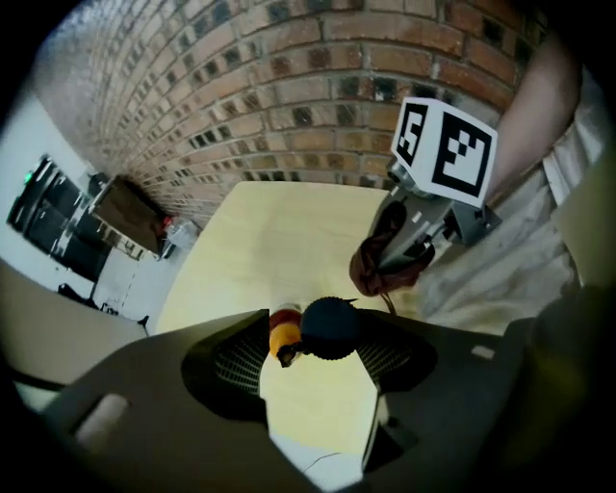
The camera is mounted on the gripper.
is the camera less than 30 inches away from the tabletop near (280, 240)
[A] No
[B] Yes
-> B
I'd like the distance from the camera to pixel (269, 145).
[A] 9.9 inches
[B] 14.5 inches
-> B
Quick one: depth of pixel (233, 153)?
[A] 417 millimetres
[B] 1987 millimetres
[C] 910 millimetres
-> A
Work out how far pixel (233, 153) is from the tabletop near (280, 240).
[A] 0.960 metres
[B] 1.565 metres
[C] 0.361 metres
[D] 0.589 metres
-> C
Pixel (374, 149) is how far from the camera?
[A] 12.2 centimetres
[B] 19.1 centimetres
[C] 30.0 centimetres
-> C
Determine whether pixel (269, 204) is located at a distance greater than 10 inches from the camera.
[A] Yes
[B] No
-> A
